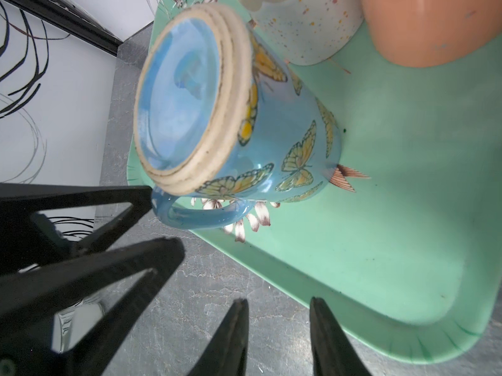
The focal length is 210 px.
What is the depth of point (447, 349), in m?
0.112
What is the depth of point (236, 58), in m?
0.077
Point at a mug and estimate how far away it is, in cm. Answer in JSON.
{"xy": [238, 135], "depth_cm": 8.0}
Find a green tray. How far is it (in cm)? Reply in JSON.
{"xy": [399, 250], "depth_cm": 14.1}
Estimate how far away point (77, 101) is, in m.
0.481
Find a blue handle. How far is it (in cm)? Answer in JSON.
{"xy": [235, 211], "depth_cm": 17.4}
